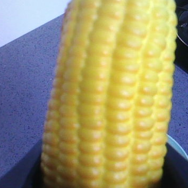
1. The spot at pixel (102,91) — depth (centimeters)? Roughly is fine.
8 cm
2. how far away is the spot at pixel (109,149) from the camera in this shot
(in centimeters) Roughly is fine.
8 cm
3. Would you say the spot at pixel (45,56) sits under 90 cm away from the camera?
yes
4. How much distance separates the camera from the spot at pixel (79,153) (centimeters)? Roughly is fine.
8 cm
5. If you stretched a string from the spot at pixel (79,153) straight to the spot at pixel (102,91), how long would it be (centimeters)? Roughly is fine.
2 cm
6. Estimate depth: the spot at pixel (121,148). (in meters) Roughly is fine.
0.08 m
